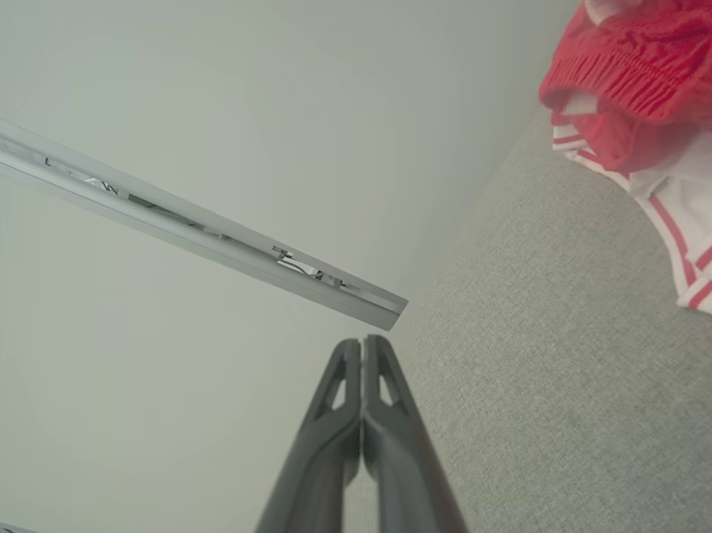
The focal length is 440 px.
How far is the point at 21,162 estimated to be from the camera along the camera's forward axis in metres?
0.629

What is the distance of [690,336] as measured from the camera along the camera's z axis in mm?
160

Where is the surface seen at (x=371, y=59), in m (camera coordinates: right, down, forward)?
(0.018, -0.271, 0.574)

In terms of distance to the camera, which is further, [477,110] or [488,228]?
[477,110]

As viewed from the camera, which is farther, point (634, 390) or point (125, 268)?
point (125, 268)

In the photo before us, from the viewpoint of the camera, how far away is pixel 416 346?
0.370 metres

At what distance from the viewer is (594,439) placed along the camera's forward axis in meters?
0.177

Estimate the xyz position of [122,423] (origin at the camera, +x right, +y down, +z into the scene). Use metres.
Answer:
(-0.463, 0.311, 0.848)

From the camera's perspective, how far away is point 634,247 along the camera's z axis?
0.201 meters

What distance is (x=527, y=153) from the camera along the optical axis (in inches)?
13.65

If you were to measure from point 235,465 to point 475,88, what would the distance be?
2.806ft

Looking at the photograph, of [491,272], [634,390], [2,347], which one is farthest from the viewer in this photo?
[2,347]

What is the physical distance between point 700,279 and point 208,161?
611mm

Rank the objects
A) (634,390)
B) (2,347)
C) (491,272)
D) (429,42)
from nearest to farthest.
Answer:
(634,390) → (491,272) → (429,42) → (2,347)

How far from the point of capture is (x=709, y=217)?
0.524ft

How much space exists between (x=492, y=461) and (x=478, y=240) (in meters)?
0.178

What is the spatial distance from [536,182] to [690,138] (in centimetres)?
13.2

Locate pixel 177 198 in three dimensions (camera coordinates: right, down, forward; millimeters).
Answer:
(-272, -104, 661)

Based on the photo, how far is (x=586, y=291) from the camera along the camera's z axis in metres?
0.216

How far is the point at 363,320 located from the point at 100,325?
45.8 centimetres

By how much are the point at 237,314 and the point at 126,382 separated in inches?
10.30

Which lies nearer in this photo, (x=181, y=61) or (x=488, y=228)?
(x=488, y=228)

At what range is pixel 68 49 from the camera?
570mm
